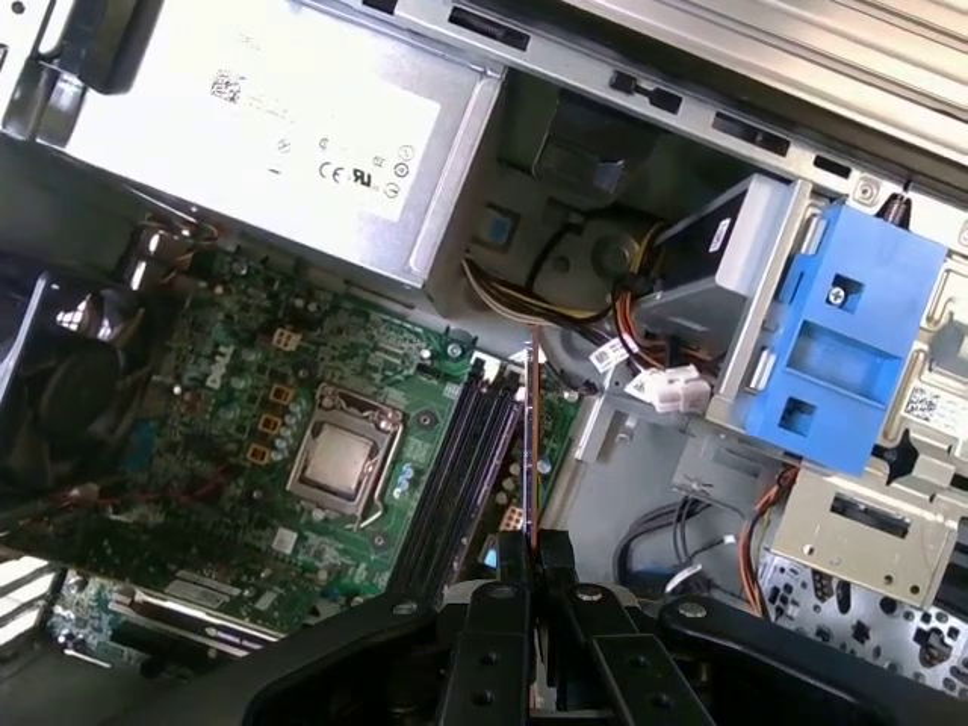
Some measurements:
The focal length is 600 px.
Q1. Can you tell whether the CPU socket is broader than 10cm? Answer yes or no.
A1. no

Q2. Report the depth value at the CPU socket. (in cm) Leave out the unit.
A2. 34.0

